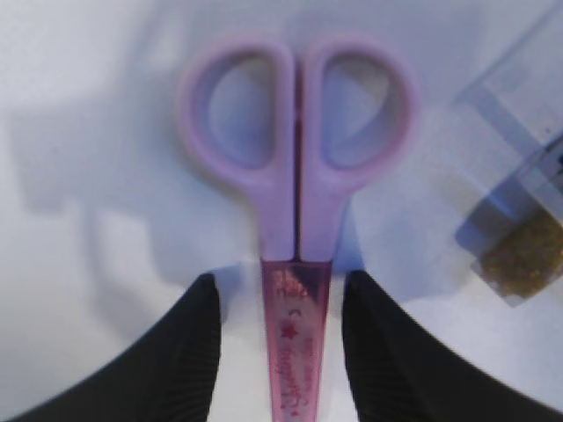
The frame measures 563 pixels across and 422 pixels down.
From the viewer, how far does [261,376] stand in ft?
0.451

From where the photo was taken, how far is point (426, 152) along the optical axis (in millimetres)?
103

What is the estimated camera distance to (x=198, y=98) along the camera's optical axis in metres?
0.099

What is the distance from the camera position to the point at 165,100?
101mm

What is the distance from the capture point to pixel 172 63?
0.098m

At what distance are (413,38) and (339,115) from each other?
0.073 ft

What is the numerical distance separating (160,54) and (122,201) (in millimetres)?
40

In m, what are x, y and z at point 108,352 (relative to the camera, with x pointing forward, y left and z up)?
(0.137, 0.055, -0.050)

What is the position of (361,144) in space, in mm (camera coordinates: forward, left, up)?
(102, -19, 12)

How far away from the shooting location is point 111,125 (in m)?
0.105

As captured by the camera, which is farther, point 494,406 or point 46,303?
point 46,303

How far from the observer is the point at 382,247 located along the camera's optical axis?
115mm

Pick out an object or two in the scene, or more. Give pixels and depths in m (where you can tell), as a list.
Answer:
- clear ruler (528, 132)
- pink scissors (296, 185): 0.103 m
- gold glitter glue stick (515, 258): 0.103 m

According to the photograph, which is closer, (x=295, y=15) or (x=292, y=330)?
(x=295, y=15)

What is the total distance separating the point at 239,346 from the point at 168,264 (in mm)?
35

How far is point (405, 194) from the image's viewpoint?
0.355ft

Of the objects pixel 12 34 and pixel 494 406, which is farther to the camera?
pixel 12 34

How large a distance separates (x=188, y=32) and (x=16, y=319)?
103 mm
